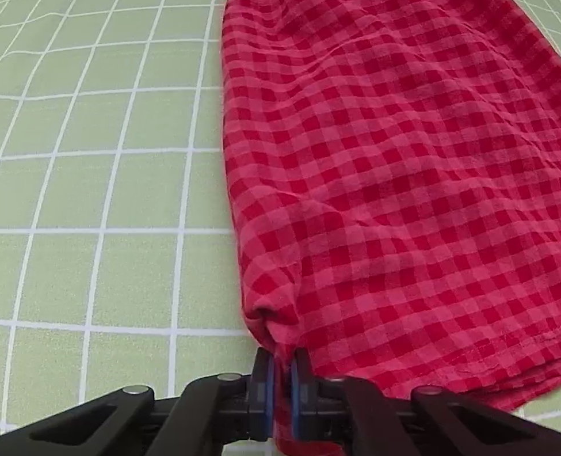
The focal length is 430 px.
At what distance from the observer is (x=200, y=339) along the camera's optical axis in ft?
0.545

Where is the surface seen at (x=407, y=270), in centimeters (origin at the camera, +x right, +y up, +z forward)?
(5.2, -1.7, 16.9)

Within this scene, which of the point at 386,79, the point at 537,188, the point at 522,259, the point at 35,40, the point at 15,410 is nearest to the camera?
the point at 15,410

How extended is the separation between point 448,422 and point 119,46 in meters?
0.275

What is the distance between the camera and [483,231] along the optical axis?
0.178 metres

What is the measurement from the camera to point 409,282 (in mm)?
168

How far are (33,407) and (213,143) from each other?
15.1 cm

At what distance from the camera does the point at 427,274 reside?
169 millimetres

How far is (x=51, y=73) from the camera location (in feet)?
0.776

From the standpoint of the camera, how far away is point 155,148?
0.690ft

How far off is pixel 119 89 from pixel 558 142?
27.2 cm

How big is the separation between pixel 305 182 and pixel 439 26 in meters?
0.154

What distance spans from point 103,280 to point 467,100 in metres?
0.206

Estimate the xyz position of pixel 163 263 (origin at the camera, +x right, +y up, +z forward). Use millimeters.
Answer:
(-50, -15, 180)

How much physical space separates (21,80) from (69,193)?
0.362 feet

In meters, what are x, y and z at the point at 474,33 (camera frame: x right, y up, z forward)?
(0.128, 0.131, 0.245)

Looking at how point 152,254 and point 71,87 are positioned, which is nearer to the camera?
point 152,254

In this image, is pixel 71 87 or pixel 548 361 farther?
pixel 71 87

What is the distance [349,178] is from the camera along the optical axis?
7.56 inches

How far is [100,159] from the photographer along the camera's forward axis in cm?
20.5

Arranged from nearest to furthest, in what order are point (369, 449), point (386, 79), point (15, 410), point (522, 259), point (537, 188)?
point (369, 449) < point (15, 410) < point (522, 259) < point (537, 188) < point (386, 79)

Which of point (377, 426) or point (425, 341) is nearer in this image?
point (377, 426)

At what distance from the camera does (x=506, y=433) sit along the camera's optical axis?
7.1 centimetres
